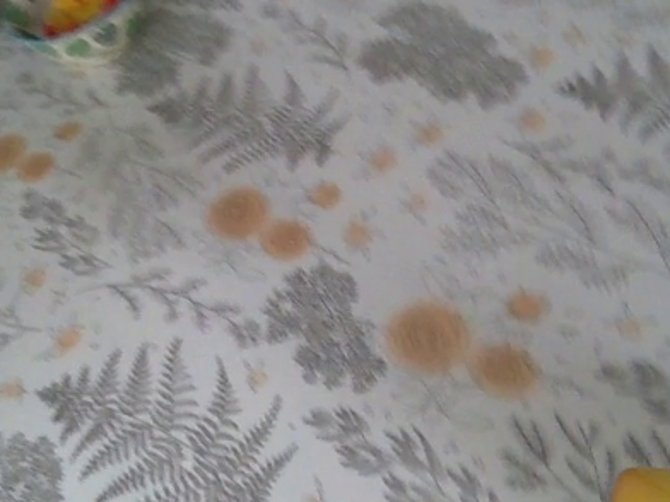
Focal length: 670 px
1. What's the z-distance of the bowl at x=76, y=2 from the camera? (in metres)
About 0.517 metres.
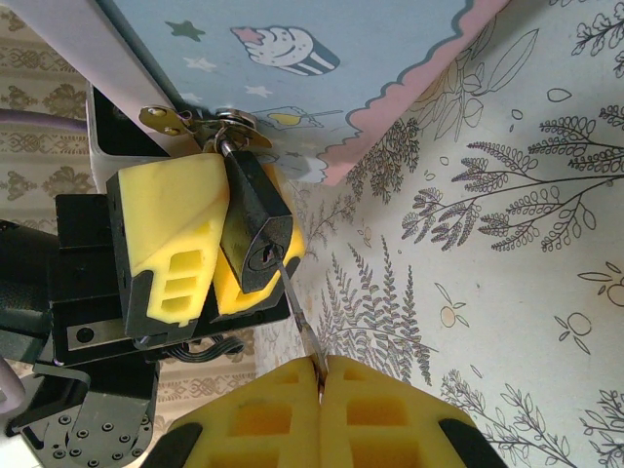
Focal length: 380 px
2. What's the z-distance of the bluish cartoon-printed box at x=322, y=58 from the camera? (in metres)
About 0.074 metres.
